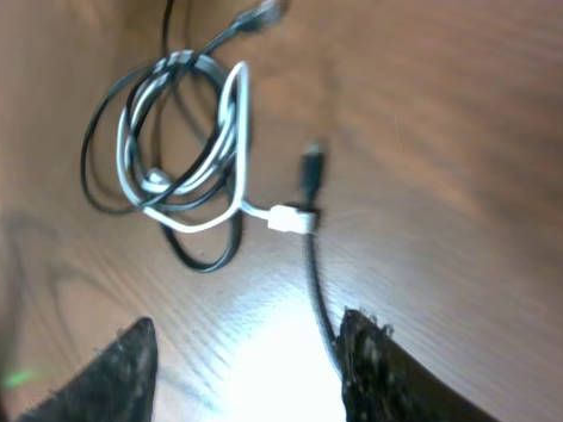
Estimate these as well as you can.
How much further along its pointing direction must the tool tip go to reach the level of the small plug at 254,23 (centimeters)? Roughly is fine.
approx. 21 cm
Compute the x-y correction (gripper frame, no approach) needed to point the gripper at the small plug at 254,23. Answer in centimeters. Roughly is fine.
1 cm right / 8 cm up
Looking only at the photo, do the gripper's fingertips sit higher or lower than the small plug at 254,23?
lower
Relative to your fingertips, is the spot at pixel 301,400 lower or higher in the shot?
lower
